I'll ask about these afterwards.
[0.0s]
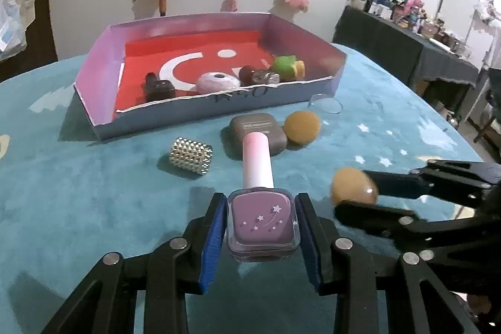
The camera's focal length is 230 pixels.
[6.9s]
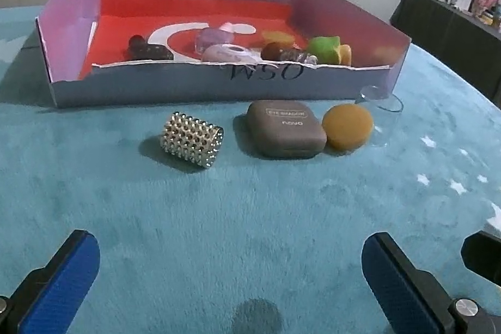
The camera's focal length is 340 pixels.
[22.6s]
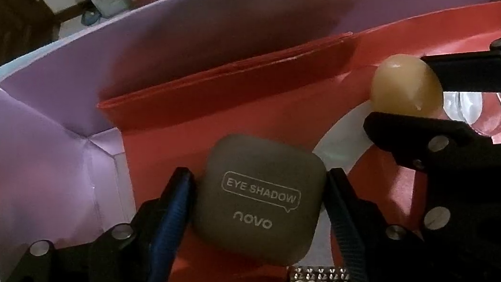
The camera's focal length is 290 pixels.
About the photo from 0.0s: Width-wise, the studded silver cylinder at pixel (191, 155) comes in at 3.5 centimeters.
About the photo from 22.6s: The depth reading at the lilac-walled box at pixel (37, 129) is 10.1 centimeters.
